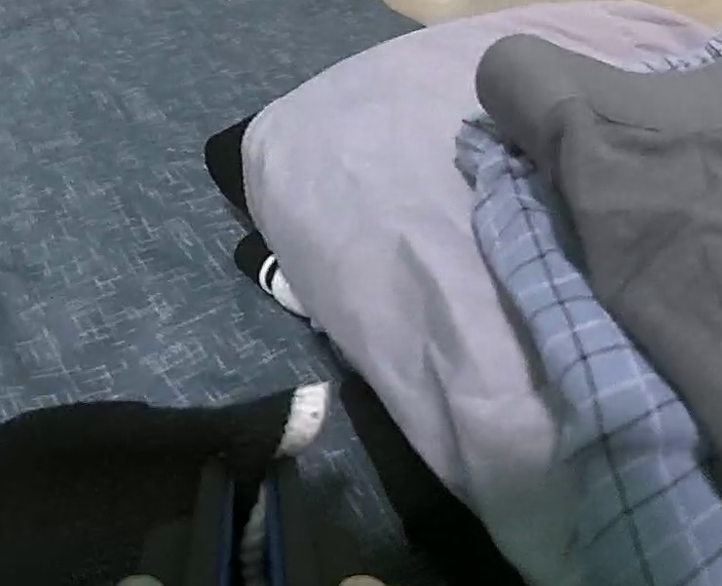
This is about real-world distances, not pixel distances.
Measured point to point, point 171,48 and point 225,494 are 395 millimetres apart.
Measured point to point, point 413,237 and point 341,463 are 102 millimetres apart.
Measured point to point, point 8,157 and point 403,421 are 284 millimetres apart.
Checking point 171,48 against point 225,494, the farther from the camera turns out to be point 171,48.
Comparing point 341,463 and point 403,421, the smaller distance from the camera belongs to point 403,421.
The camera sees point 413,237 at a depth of 159 millimetres.
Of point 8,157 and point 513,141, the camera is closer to point 513,141.
